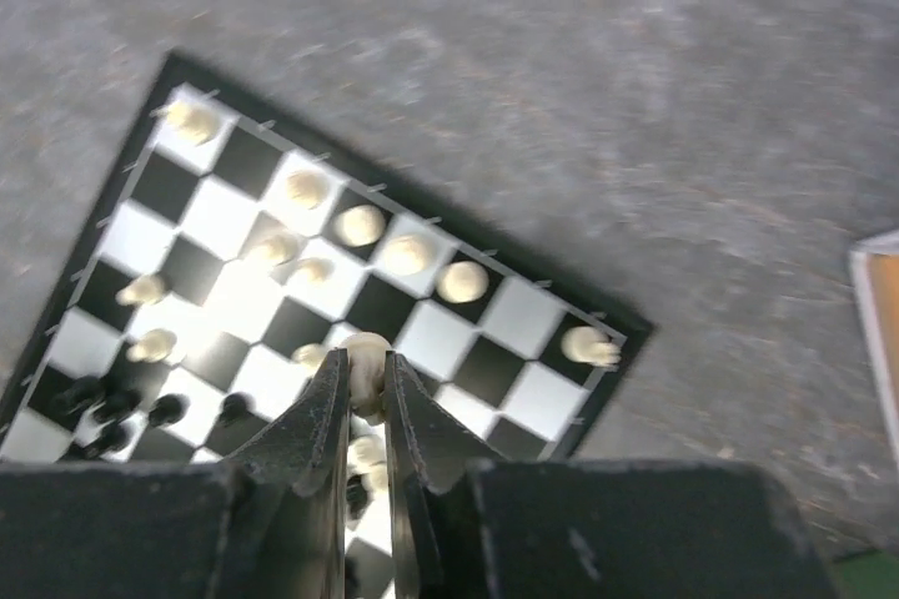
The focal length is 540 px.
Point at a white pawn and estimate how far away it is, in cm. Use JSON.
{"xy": [154, 346], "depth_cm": 27.2}
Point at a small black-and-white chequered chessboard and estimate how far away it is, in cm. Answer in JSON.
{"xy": [191, 202], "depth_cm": 27.2}
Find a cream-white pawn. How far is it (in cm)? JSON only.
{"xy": [588, 348], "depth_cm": 26.1}
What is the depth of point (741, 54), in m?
0.267
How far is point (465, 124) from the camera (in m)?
0.277
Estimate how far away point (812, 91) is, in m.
0.267
